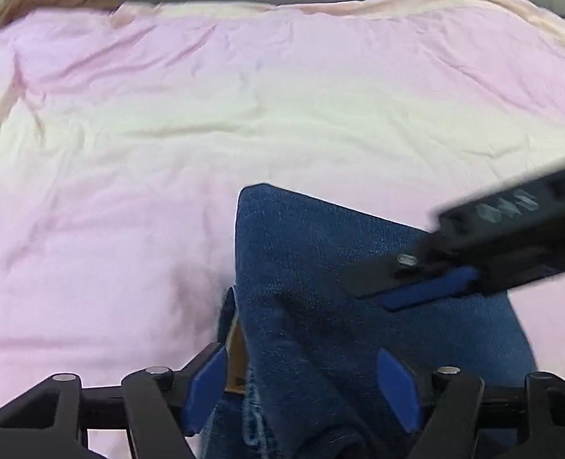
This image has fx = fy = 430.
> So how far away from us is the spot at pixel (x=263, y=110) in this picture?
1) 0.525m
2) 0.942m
1
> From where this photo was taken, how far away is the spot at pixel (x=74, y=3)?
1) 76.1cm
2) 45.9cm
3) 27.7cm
1
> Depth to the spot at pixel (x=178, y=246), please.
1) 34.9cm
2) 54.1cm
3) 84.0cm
1
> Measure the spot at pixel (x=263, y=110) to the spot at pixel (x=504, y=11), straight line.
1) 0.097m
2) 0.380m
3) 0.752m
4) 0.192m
3
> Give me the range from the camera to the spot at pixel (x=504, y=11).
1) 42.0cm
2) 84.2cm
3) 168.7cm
2
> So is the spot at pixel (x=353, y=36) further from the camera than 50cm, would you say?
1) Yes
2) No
1
